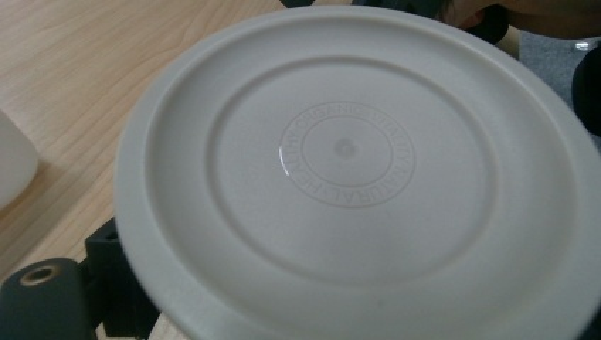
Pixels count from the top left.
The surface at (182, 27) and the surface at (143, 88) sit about 2.8 inches from each other.
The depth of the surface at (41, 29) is 9.3 inches.
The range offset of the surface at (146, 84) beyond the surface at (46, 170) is 1.5 inches.
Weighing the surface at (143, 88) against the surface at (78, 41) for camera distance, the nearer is the surface at (143, 88).
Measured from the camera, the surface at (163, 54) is 8.5 inches away.
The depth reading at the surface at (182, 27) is 9.3 inches.
